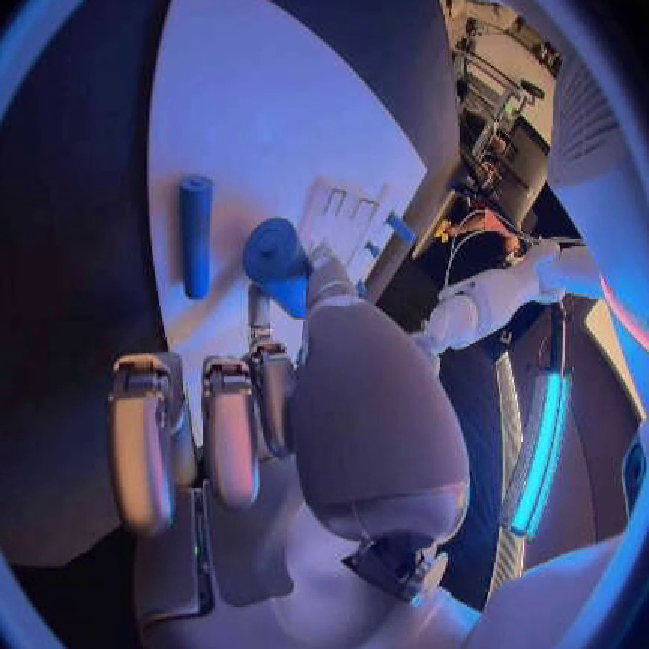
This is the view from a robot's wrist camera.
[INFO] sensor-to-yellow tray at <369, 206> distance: yellow tray not found
[INFO] depth reading for the blue cylinder at <194, 236>: 7.1 centimeters
